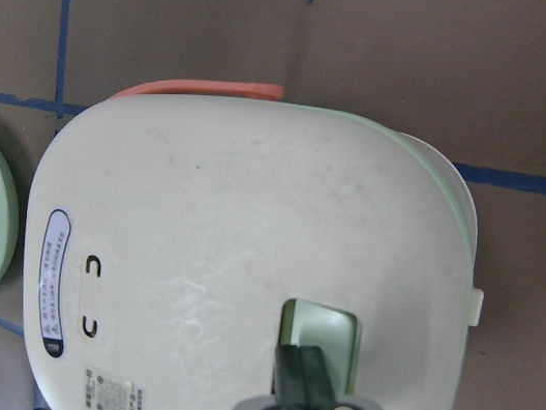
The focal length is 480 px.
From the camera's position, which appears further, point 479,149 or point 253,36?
point 253,36

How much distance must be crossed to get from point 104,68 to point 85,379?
0.29 metres

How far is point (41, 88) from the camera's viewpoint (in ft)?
1.50

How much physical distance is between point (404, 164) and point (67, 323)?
16.2 cm

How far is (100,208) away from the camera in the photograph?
207 mm

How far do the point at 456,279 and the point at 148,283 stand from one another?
0.401ft

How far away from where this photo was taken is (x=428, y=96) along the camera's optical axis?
11.94 inches

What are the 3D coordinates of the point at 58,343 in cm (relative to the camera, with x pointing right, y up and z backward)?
(-9.9, -6.4, -22.0)

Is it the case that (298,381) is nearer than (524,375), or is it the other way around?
(298,381)

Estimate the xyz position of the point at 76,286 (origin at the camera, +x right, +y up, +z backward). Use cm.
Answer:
(-8.8, -3.6, -21.2)

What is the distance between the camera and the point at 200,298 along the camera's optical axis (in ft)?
0.65

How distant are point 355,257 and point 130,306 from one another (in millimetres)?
98

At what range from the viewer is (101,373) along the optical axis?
0.695 feet

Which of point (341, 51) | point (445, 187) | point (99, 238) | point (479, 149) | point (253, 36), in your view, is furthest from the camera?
point (253, 36)

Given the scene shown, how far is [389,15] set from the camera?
309mm

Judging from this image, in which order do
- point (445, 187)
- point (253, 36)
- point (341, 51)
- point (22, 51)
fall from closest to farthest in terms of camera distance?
point (445, 187), point (341, 51), point (253, 36), point (22, 51)

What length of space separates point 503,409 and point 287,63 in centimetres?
26.8

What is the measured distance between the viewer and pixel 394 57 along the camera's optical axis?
31.0cm

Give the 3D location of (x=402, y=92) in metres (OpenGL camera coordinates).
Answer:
(0.084, 0.073, -0.310)

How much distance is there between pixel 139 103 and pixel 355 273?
0.385 feet

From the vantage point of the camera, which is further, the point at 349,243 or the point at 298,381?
the point at 349,243

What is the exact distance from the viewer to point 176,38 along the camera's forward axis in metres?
0.38

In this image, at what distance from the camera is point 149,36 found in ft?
1.29
